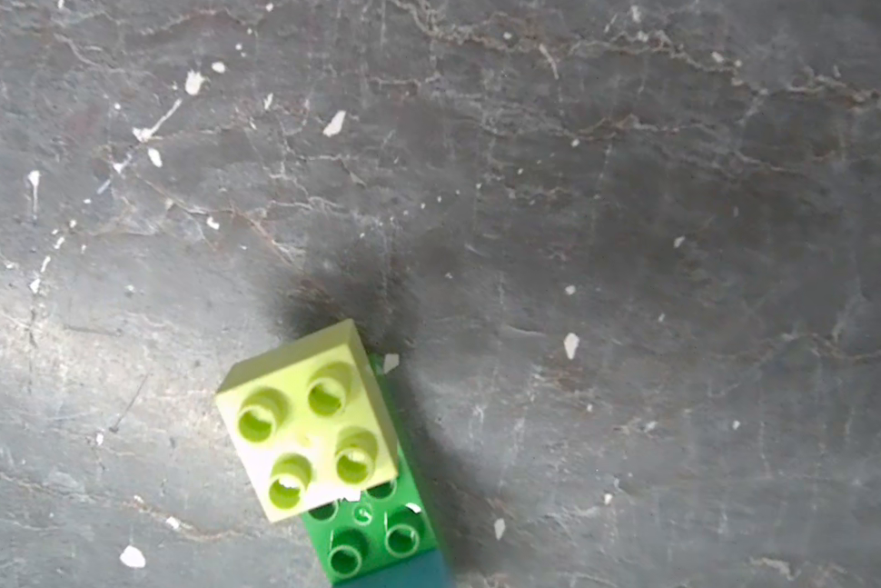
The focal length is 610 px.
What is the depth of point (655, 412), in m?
0.178
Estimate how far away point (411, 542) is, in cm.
16.2
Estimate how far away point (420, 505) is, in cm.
16.0
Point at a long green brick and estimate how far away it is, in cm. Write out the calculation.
Location: (368, 534)
Opposite edges: (308, 533), (419, 492)
Size in pixels = √((419 - 308)² + (533 - 492)²) = 118 px
Real size ≈ 3.2 cm
Depth = focal length × real size / size in pixels = 610 × 3.2 / 118 = 16.5 cm
